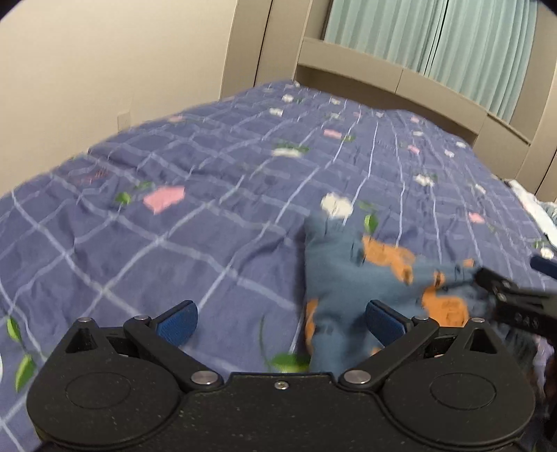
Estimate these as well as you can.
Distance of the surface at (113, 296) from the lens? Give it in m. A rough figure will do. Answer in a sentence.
The surface at (113, 296) appears at a camera distance of 0.15 meters.
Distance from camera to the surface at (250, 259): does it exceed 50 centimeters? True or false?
False
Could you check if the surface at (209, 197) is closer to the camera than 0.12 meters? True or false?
False
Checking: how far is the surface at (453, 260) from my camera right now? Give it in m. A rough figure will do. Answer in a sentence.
The z-distance from the camera to the surface at (453, 260) is 0.27 meters.
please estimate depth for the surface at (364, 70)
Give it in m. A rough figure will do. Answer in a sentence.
The z-distance from the camera to the surface at (364, 70) is 1.38 meters.
